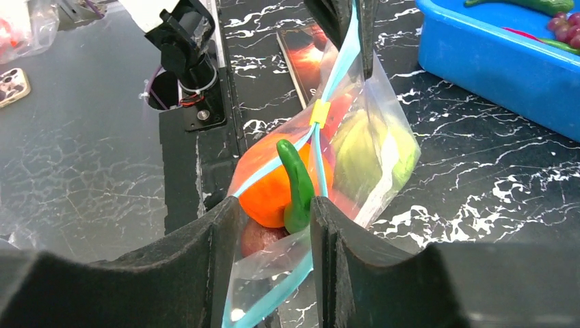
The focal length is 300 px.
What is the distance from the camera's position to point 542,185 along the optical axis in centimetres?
38.6

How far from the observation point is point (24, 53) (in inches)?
23.74

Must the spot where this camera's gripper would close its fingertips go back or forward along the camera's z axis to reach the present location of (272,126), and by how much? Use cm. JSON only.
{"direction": "forward", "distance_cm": 31.8}

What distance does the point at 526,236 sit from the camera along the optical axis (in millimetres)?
361

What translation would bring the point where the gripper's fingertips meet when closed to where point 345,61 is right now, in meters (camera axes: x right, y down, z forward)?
(0.039, -0.076, 0.016)

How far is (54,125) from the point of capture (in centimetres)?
51.8

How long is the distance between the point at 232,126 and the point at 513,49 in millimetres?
387

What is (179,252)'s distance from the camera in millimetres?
77

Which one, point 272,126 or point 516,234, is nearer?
point 516,234

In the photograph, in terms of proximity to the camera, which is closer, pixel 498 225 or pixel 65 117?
pixel 498 225

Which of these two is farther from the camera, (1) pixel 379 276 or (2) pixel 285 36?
(2) pixel 285 36

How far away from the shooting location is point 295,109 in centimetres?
47.7

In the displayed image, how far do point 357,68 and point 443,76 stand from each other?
36.1 centimetres

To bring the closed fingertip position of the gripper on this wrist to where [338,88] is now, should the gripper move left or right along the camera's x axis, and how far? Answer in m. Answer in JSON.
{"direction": "right", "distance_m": 0.035}

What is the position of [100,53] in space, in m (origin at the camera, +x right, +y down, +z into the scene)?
(-0.379, -0.227, 0.587)

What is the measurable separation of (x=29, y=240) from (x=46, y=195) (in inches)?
2.78

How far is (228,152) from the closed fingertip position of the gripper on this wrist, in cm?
32.1

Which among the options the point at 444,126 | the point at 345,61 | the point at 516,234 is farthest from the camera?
the point at 444,126

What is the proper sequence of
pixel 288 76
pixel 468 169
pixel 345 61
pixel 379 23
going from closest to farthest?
pixel 345 61, pixel 468 169, pixel 288 76, pixel 379 23

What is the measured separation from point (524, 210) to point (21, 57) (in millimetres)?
925

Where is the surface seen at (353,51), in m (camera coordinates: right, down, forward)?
(0.035, -0.065, 0.167)

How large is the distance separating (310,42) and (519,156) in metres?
0.369

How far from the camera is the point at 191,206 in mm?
421

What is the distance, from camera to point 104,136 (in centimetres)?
49.4

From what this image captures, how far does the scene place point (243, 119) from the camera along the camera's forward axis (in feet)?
1.570

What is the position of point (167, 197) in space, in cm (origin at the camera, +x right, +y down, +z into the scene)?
(-18.0, 4.4, 43.2)

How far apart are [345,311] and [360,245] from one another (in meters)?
0.019
